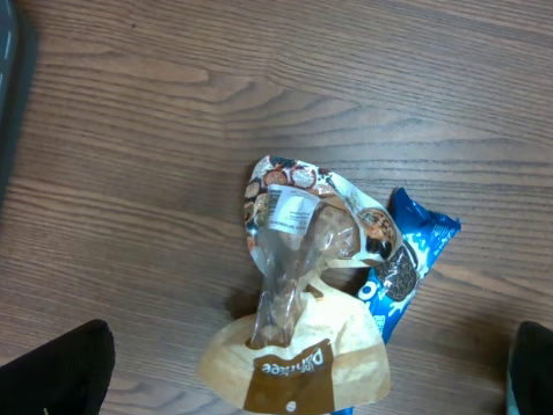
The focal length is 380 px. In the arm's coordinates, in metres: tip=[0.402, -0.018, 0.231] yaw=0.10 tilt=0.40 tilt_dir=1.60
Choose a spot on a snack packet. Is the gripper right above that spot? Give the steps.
Snack packet: pixel (293, 363)
Spot straight below the gripper: (297, 240)
Offset right in the picture ~ -0.002 m
Offset up in the picture ~ -0.096 m
Picture right, in the arm's axes = (cos(yaw), sin(yaw)) = (cos(0.10), sin(0.10)) = (0.995, 0.100)
Picture up, in the arm's axes = (-sin(yaw), cos(yaw)) = (-0.100, 0.995)
Move = offset right * picture right + offset up * picture up = -0.002 * (0.995, 0.100) + (-0.096) * (-0.100, 0.995) = (0.008, -0.096) m
New position = tip + move = (0.402, -0.018) + (0.008, -0.096) = (0.410, -0.114) m
Distance to move = sqrt(0.008**2 + (-0.096)**2) = 0.096 m
Lined up (within 0.02 m)? 0.096 >= 0.02, so no
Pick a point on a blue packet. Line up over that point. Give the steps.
Blue packet: pixel (429, 227)
Spot straight below the gripper: (297, 240)
Offset right in the picture ~ 0.105 m
Offset up in the picture ~ 0.010 m
Picture right, in the arm's axes = (cos(yaw), sin(yaw)) = (cos(0.10), sin(0.10)) = (0.995, 0.100)
Picture up, in the arm's axes = (-sin(yaw), cos(yaw)) = (-0.100, 0.995)
Move = offset right * picture right + offset up * picture up = 0.105 * (0.995, 0.100) + 0.010 * (-0.100, 0.995) = (0.103, 0.020) m
New position = tip + move = (0.402, -0.018) + (0.103, 0.020) = (0.505, 0.002) m
Distance to move = sqrt(0.103**2 + 0.020**2) = 0.105 m
Lined up already (within 0.02 m)? 0.105 >= 0.02, so no
